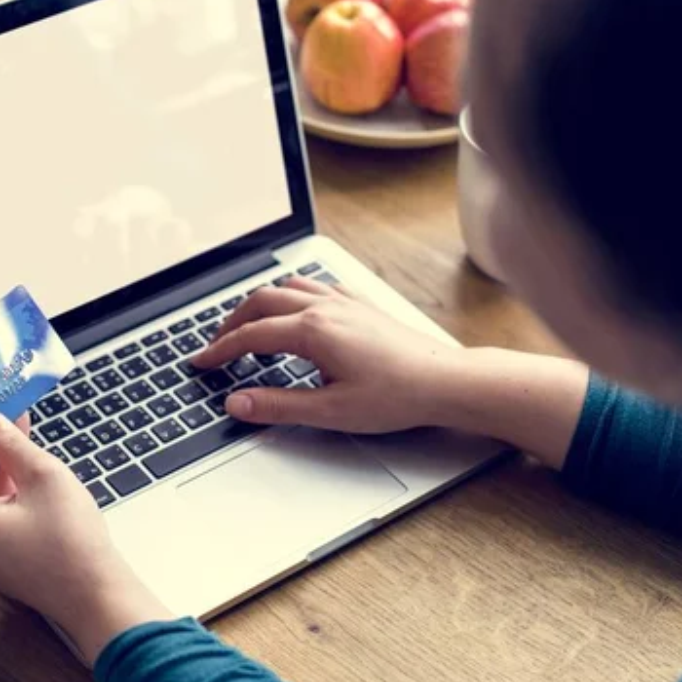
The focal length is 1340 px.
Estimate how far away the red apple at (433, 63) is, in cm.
116.5
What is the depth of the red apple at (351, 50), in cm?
117.3
